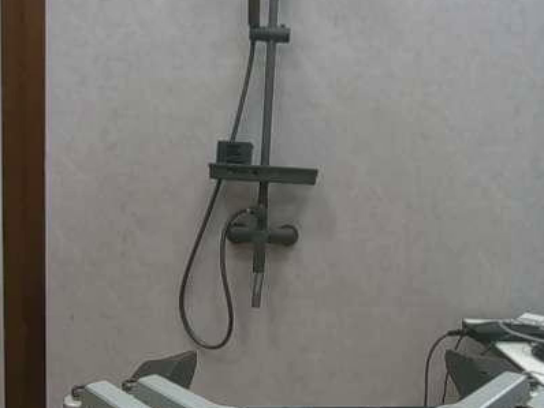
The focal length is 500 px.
[request] Which is the more faraway one, the spot at pixel (298,137) or the post located at (23,232)?
[A] the post located at (23,232)
[B] the spot at pixel (298,137)
[reply] [B] the spot at pixel (298,137)
[request] Is the spot at pixel (55,234) out past 2.7 metres from the camera?
[A] Yes
[B] No
[reply] [B] No
[request] Guess how far the spot at pixel (449,261) is from the lens.
[A] 1.28 metres
[B] 2.47 metres
[reply] [A] 1.28 metres
[request] What is the distance between the spot at pixel (375,214) and the post located at (23,232), measured point to point?
[A] 1.46 metres
[B] 4.19 metres
[C] 0.86 metres
[D] 2.47 metres
[reply] [C] 0.86 metres
[request] Can you tell how far the spot at pixel (77,12) is from the camera?
[A] 1.27 metres
[B] 2.45 metres
[reply] [A] 1.27 metres
[request] From where this photo was taken, how far away is the spot at pixel (60,56)?
[A] 2.14 metres
[B] 3.57 metres
[C] 1.28 metres
[reply] [C] 1.28 metres
[request] Please give distance of the spot at pixel (60,56) from the spot at pixel (55,234).
[A] 0.28 metres
[B] 0.18 metres
[C] 0.45 metres
[reply] [C] 0.45 metres
